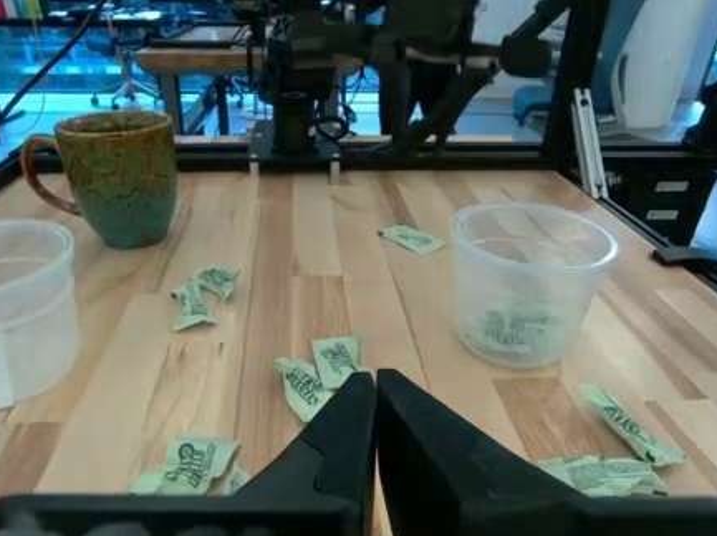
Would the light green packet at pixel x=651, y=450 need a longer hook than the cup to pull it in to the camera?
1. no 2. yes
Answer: 1.
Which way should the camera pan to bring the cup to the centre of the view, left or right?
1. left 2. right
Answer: 1.
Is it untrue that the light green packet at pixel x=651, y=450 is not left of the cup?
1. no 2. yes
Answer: 1.
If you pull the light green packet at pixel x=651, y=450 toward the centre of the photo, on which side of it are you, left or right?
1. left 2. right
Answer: 1.
